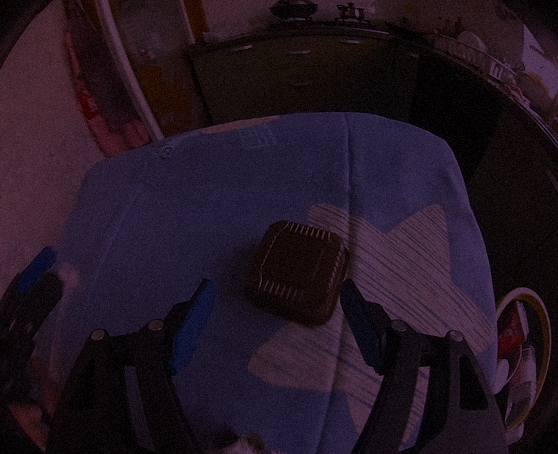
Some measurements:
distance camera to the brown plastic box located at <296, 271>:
13.5 cm
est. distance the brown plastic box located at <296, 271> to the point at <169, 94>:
112.8 cm
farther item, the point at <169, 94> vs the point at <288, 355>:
The point at <169, 94>
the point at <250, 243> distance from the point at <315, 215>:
6.2 cm
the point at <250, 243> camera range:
18.3 cm
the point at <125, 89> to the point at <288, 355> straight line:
101.9 cm
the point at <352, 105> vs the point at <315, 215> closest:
The point at <315, 215>
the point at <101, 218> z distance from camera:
23.7 cm
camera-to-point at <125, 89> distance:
58.1 cm
